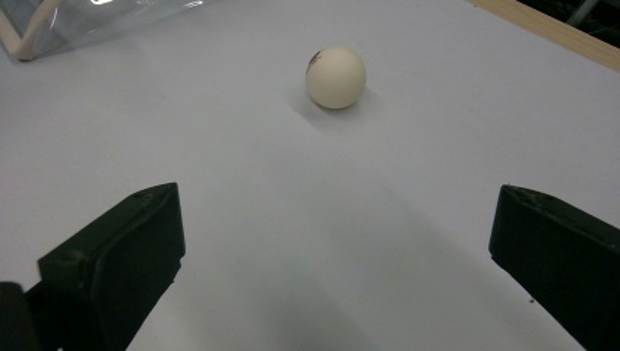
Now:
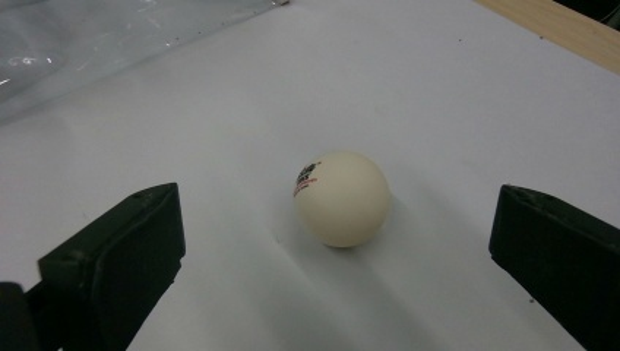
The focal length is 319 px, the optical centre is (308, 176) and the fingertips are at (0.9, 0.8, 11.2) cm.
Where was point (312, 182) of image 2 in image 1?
[319, 58]
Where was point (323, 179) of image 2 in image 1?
[327, 56]
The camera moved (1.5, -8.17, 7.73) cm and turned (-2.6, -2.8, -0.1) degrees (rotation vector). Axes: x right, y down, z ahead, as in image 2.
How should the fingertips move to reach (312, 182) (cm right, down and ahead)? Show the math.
Match in image 1: (319, 58)
Lens distortion: small
Corrected for the turn = (319, 58) rotated by (2.6, 2.8, 0.1) degrees = (335, 41)
Shift in y = 41 - 182 = -141 px
Pixels from centre = 41 - 176 = -135 px
Depth = (focal length × move down - pixels from centre × move ahead) / shift = (319 × (-8.17) - (-135) × 7.73) / (-141) = (-2606.23 - (-1043.55)) / (-141) = -1562.68 / (-141) = 11.1 cm
Right of the camera = (x - centre x) × depth / focal length = (312 - 308) × 11.1 / 319 = 0.1 cm
Down from the camera = (y - centre y) × depth / focal length = (182 - 176) × 11.1 / 319 = 0.2 cm
From the fingertips = (right, down, depth) - fingertips = (0.1, 0.2, 11.1) - (0.9, 0.8, 11.2) = (-0.8, -0.6, -0.1) cm
Would the fingertips close on that exact spot? yes
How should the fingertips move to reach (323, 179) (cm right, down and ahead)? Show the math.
Match in image 1: (327, 56)
Lens distortion: small
Corrected for the turn = (327, 56) rotated by (2.6, 2.8, 0.1) degrees = (343, 39)
Shift in y = 39 - 179 = -140 px
Pixels from centre = 39 - 176 = -137 px
Depth = (focal length × move down - pixels from centre × move ahead) / shift = (319 × (-8.17) - (-137) × 7.73) / (-140) = (-2606.23 - (-1059.01)) / (-140) = -1547.22 / (-140) = 11.1 cm
Right of the camera = (x - centre x) × depth / focal length = (323 - 308) × 11.1 / 319 = 0.5 cm
Down from the camera = (y - centre y) × depth / focal length = (179 - 176) × 11.1 / 319 = 0.1 cm
From the fingertips = (right, down, depth) - fingertips = (0.5, 0.1, 11.1) - (0.9, 0.8, 11.2) = (-0.4, -0.7, -0.1) cm
Would the fingertips close on that exact spot? yes
